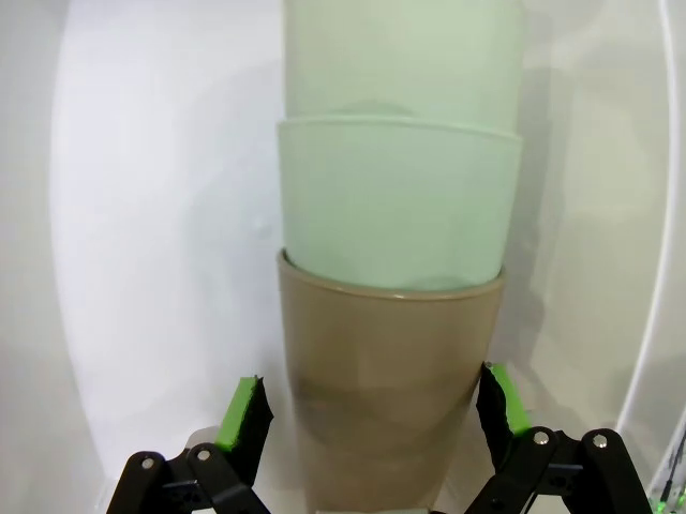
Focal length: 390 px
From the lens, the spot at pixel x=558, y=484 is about 8 centimetres away.
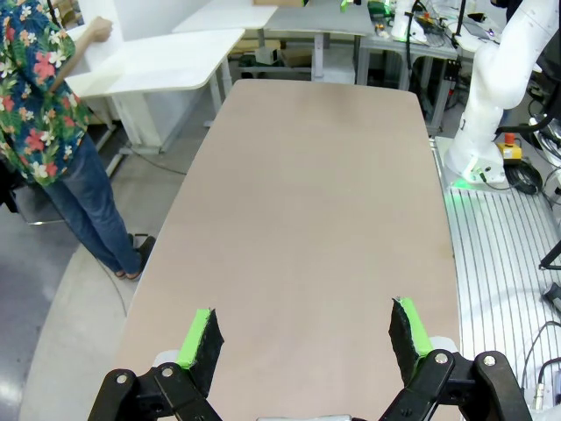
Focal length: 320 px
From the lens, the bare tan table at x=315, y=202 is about 67 centimetres away.
